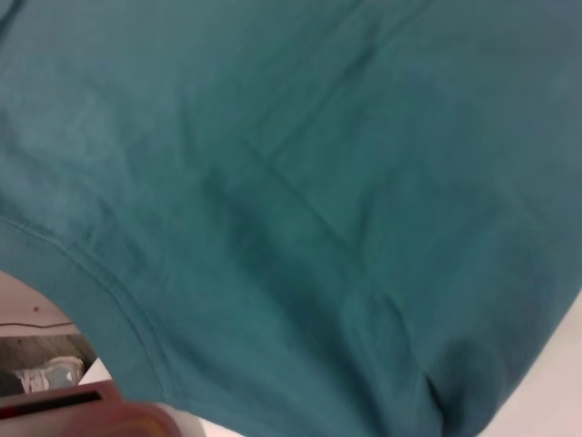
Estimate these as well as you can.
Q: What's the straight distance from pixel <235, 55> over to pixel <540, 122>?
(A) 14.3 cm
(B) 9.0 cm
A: (A) 14.3 cm
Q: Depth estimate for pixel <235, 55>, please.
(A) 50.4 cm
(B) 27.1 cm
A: (B) 27.1 cm
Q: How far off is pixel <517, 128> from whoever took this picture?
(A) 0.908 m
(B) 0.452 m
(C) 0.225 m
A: (C) 0.225 m
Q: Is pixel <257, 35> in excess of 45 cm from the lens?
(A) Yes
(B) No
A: (B) No
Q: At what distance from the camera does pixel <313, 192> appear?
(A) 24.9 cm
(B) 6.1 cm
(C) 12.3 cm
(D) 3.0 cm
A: (A) 24.9 cm
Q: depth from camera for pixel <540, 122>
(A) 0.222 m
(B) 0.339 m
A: (A) 0.222 m
